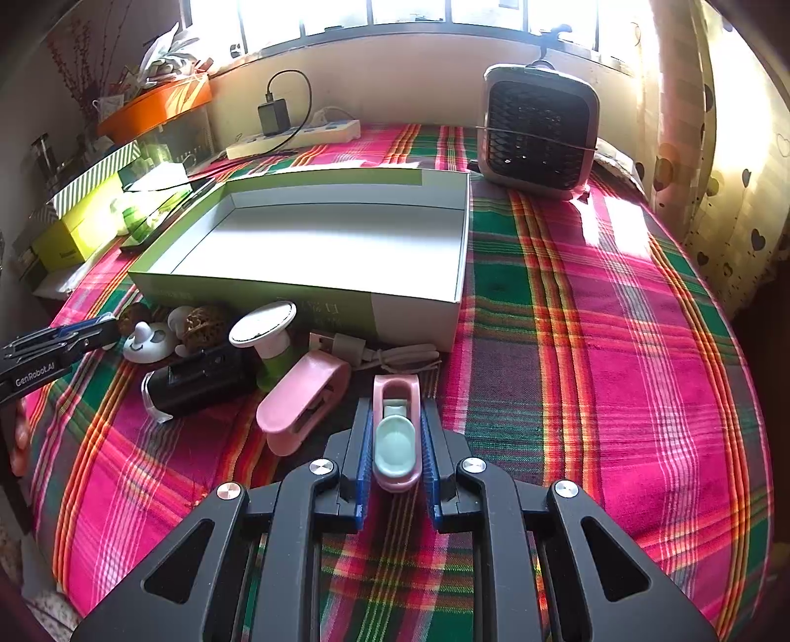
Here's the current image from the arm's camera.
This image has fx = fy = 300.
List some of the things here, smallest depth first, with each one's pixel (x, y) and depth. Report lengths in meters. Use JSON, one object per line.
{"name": "pink plastic clip", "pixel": [406, 387], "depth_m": 0.116}
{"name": "pink plastic clip", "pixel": [317, 383], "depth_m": 0.118}
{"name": "black cylinder", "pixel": [225, 372], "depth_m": 0.126}
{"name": "brown ball", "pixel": [207, 326], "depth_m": 0.139}
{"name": "white usb cable", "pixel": [415, 359], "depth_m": 0.140}
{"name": "green cardboard box", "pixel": [379, 254], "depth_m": 0.201}
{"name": "portable heater", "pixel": [538, 133], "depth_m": 0.207}
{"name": "white power strip", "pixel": [345, 131], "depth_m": 0.395}
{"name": "black power adapter", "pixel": [274, 118], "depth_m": 0.406}

